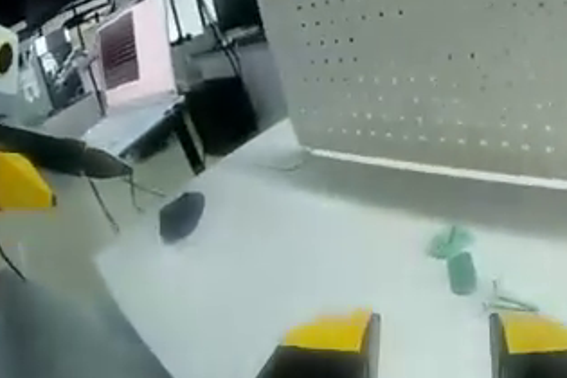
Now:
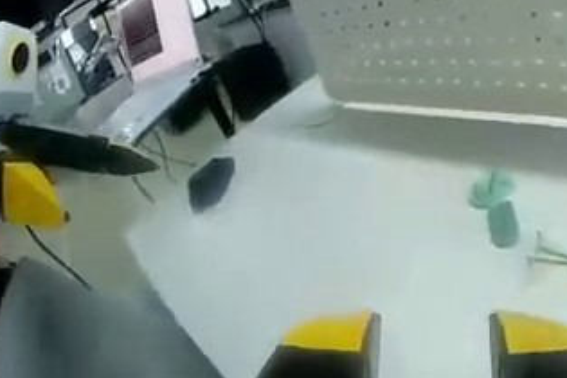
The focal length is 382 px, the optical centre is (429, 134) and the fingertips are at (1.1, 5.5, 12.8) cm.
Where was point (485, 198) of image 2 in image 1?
[445, 249]
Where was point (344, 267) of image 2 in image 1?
[312, 305]
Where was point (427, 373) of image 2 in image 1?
out of view
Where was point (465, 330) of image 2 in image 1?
[429, 366]
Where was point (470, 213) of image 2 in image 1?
[431, 262]
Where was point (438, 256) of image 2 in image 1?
[401, 300]
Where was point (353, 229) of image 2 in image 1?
[320, 271]
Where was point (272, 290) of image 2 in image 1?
[243, 323]
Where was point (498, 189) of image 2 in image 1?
[457, 241]
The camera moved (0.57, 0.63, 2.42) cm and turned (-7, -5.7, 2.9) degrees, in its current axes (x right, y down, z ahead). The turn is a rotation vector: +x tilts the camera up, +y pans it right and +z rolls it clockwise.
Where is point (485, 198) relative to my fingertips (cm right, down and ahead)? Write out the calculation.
Same point in image 1: (445, 249)
Lens distortion: small
With the camera's turn undone = (445, 249) rotated by (7, 5.7, -2.9) degrees = (487, 199)
Disparity in x = 487 - 485 = 2 px, too small to triangulate
Depth ≈ 33.4 cm
Right of the camera ≈ 5.0 cm
Down from the camera ≈ 5.8 cm
Offset = (right, down, depth) - fingertips = (5.0, 5.8, 33.4) - (1.1, 5.5, 12.8) = (3.9, 0.3, 20.6) cm
Between the fingers? no
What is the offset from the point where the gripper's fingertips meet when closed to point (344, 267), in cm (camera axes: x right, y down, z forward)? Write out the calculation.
Same point in image 1: (312, 305)
Lens distortion: too large to triangulate
Depth ≈ 31.2 cm
Right of the camera ≈ -7.4 cm
Down from the camera ≈ 11.6 cm
Offset = (right, down, depth) - fingertips = (-7.4, 11.6, 31.2) - (1.1, 5.5, 12.8) = (-8.5, 6.1, 18.4) cm
Between the fingers? no
